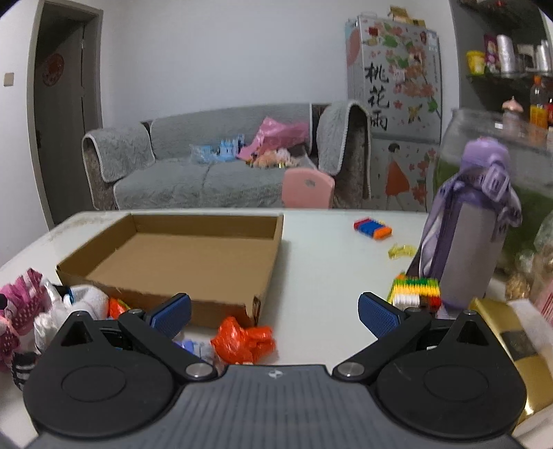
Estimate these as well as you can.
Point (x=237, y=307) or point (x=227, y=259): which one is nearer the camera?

point (x=237, y=307)

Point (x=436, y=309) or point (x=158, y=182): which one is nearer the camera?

point (x=436, y=309)

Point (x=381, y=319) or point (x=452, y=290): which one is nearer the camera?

point (x=381, y=319)

